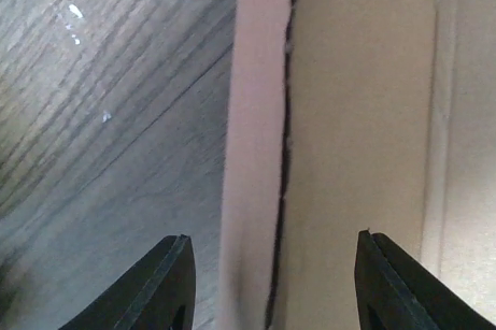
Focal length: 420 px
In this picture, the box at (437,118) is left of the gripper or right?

Right

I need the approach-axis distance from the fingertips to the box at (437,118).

7.6 centimeters

